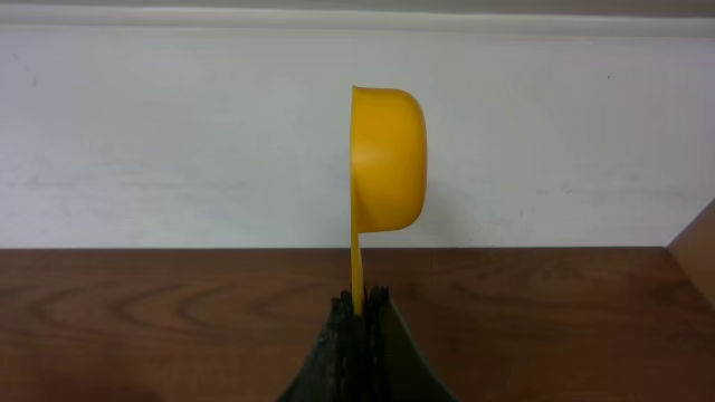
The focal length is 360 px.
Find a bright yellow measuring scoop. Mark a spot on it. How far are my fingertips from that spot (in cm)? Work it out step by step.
Where the fingertips would meet: pixel (353, 332), depth ≈ 9.5 cm
Bright yellow measuring scoop: pixel (388, 135), depth ≈ 10.9 cm
Forward = object depth - fingertip depth = 10.9 - 9.5 = 1.4 cm
Right of the fingertips ≈ 1.0 cm
Down from the fingertips ≈ -5.4 cm
Total distance = √(forward² + right² + down²) = √(1.4² + 1.0² + (-5.4)²) = 5.7 cm
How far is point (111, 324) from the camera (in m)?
0.500
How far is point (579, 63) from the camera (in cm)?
39.4
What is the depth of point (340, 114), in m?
0.429
